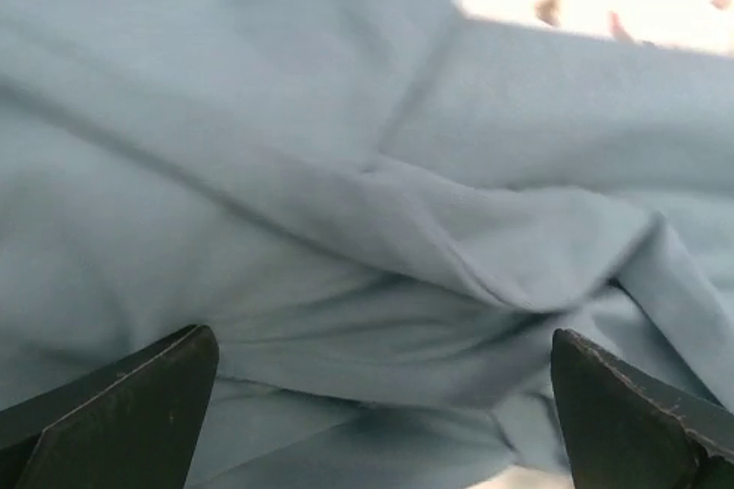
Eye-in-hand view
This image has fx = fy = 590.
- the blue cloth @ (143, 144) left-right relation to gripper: left
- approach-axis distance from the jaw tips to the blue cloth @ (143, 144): 0.027 m
